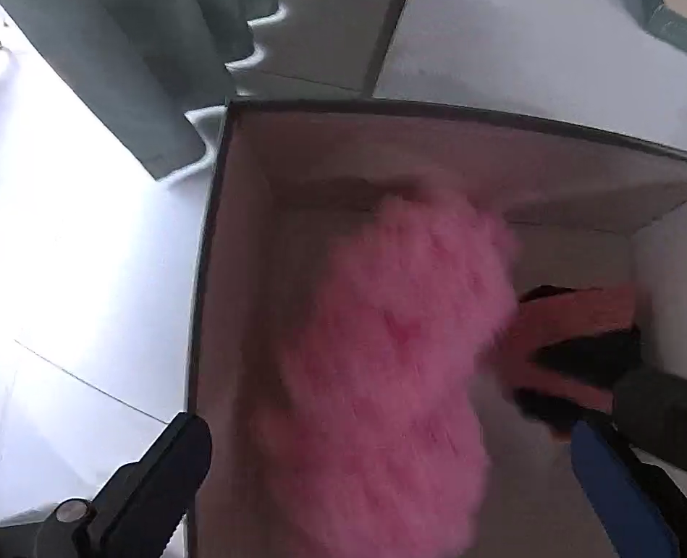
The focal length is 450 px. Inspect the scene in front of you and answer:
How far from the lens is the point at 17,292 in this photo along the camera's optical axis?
0.836 meters

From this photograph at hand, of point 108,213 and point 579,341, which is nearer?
point 579,341

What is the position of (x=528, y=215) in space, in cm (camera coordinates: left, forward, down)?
(-9.2, 20.8, -3.2)

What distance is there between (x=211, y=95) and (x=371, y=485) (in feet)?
2.734

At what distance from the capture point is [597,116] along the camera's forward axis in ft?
0.779

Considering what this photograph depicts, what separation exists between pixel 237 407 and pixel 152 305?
0.733 m

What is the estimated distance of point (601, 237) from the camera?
0.712ft

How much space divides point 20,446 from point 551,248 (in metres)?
1.080

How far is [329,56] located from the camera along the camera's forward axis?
2.944ft

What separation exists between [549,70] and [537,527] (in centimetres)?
27.5

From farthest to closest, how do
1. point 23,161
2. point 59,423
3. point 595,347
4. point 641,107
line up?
point 23,161, point 59,423, point 641,107, point 595,347

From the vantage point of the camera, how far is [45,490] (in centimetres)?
74.0

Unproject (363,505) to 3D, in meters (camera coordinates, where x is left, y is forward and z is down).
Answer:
(-0.005, 0.142, 0.079)

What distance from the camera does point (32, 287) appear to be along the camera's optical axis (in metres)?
0.834

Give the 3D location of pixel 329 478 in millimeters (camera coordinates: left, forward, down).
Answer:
(6, 144, 69)

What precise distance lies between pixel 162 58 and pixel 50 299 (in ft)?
1.827

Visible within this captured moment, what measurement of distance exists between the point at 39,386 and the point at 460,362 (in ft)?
3.181

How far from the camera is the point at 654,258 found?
19.1 centimetres

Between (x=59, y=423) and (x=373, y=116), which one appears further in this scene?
(x=59, y=423)

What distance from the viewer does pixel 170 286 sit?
2.664 ft

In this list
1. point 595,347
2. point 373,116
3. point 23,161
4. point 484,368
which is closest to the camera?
point 373,116

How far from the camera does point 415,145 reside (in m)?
0.153

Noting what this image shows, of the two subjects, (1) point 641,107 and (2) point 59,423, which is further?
(2) point 59,423
